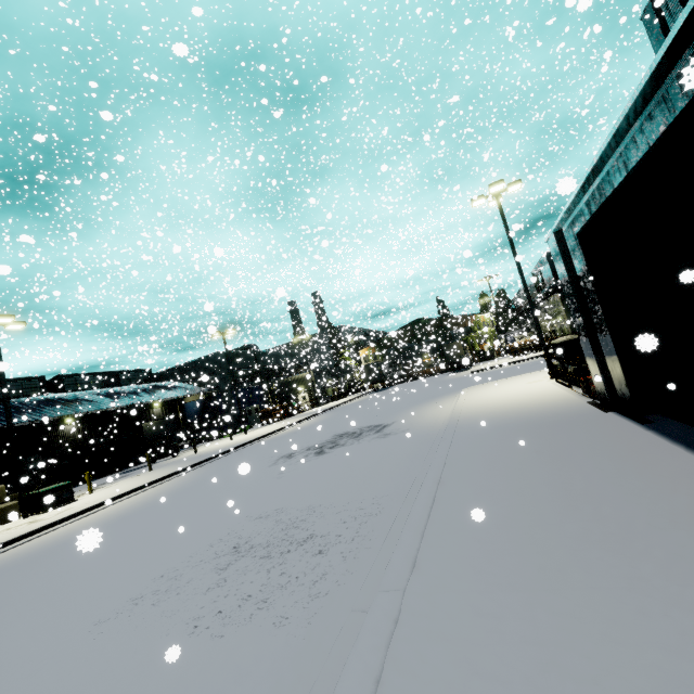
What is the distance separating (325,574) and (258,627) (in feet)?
3.74

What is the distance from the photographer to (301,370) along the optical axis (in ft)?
199

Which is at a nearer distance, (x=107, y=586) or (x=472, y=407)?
(x=107, y=586)

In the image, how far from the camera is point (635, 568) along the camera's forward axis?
329cm

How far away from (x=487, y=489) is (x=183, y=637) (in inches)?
195

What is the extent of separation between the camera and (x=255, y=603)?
485cm

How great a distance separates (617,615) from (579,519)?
5.36 ft

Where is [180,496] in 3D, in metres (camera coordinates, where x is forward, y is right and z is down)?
(13.64, -6.54, 5.86)

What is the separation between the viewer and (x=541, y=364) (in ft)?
89.8

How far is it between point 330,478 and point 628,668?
8506 millimetres

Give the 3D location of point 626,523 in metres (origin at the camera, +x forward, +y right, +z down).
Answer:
(4.02, 3.23, 2.04)

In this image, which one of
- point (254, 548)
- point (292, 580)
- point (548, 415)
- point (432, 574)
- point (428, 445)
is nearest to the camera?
point (432, 574)

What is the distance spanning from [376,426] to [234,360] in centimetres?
3234

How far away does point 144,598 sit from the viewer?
591 centimetres

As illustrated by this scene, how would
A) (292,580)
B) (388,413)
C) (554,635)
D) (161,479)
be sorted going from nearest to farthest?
(554,635) → (292,580) → (161,479) → (388,413)

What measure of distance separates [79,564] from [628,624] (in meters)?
11.1

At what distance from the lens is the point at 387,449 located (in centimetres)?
1223

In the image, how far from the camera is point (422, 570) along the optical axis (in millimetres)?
4117

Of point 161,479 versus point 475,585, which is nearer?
point 475,585

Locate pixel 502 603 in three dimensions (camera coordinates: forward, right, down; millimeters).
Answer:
(3287, 1474, 2429)

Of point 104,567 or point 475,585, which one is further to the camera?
point 104,567

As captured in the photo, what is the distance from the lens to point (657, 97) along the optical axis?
4.26 meters

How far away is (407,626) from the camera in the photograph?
10.9 ft
